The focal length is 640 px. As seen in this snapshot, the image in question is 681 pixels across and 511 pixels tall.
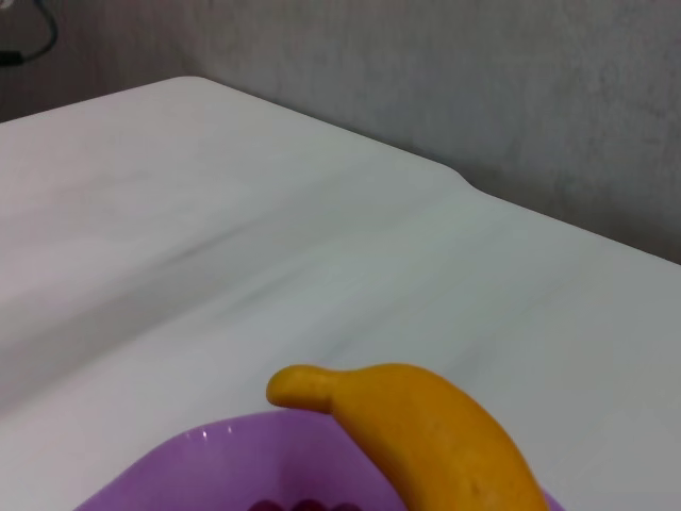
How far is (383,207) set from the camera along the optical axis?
0.547m

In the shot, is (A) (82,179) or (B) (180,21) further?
(B) (180,21)

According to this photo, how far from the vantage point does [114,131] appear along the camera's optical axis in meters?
0.656

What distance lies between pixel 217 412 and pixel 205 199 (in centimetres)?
24.2

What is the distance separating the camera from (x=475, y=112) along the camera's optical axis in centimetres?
58.5

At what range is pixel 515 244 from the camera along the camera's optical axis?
50.7 cm

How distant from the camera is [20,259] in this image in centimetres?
45.8

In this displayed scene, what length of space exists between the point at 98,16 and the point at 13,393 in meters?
0.670

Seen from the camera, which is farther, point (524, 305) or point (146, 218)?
point (146, 218)

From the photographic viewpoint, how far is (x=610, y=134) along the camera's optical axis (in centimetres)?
52.2

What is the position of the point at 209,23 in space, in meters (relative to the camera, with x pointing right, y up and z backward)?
(-0.158, 0.266, -0.742)

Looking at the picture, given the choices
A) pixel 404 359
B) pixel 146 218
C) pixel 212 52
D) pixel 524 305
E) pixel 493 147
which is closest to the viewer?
pixel 404 359

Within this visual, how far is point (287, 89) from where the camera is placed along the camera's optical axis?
711 millimetres

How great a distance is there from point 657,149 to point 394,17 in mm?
256

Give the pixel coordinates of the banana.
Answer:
[427, 431]

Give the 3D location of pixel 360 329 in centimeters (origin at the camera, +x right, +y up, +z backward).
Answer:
(0.8, -4.6, -41.1)

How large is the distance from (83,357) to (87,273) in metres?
0.088

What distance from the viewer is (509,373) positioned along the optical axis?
0.385m
